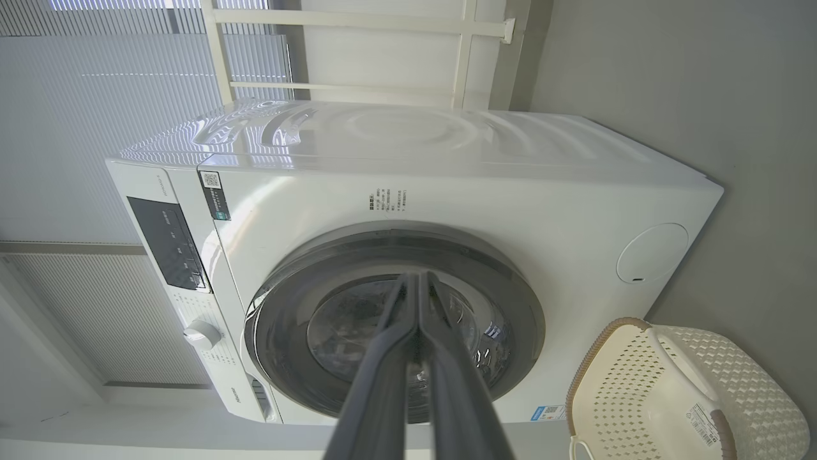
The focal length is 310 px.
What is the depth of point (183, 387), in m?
1.585
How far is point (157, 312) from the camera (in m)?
1.364
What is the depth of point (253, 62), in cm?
93.1
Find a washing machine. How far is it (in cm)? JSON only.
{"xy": [296, 200], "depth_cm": 36.8}
